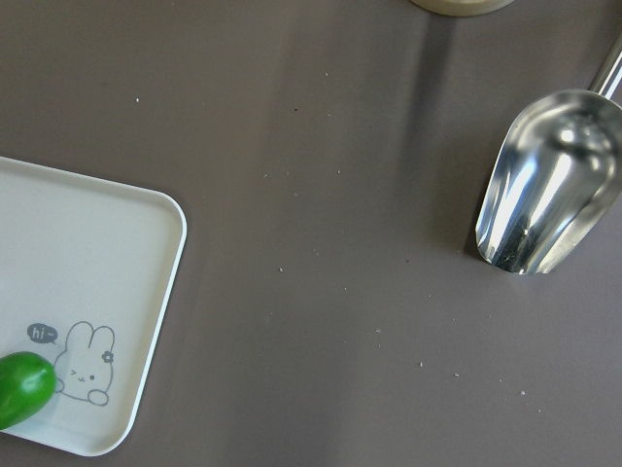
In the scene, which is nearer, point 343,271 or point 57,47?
point 343,271

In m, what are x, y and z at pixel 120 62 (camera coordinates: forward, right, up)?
(0.429, -0.183, 0.162)

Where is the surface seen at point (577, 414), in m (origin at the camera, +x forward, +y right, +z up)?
(0.347, 0.206, -0.142)

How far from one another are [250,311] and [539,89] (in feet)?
1.041

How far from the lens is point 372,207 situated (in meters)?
0.387

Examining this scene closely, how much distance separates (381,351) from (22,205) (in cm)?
34.5

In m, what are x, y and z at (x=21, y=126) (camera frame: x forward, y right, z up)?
(0.425, -0.275, 0.100)

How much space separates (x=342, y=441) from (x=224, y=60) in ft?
1.147

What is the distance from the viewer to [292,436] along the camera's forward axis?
0.360 metres

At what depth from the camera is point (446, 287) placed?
0.371 metres

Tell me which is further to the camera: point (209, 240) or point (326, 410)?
point (209, 240)

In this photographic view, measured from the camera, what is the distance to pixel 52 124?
1.388 ft

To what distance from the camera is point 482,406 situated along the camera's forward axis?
1.160 ft

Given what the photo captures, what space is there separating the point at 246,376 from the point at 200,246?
0.382 feet

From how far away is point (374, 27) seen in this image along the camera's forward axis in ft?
1.365

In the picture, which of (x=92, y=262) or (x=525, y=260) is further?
(x=92, y=262)

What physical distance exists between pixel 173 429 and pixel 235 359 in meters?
0.075

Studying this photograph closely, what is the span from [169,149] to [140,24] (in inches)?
5.22

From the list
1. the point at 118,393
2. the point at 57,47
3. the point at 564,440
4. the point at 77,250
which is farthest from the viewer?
the point at 57,47

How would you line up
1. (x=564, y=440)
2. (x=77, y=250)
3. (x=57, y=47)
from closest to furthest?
(x=564, y=440), (x=77, y=250), (x=57, y=47)

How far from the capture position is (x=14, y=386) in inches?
13.73

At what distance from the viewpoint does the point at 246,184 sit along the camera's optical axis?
39.9cm

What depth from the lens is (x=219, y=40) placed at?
16.76 inches
